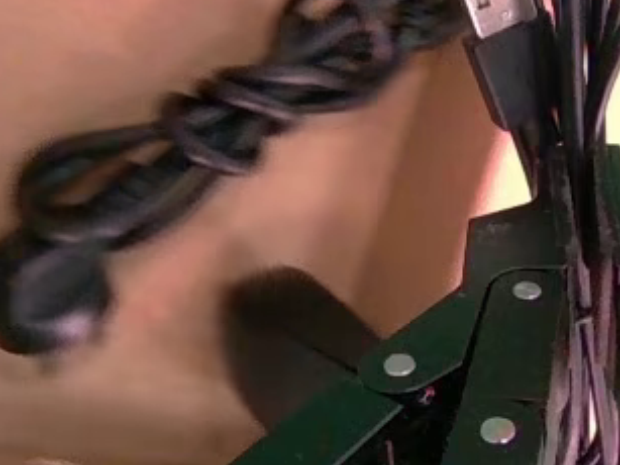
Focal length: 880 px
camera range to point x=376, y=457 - 9.7 cm
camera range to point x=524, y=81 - 14.9 cm
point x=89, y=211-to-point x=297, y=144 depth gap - 5.1 cm
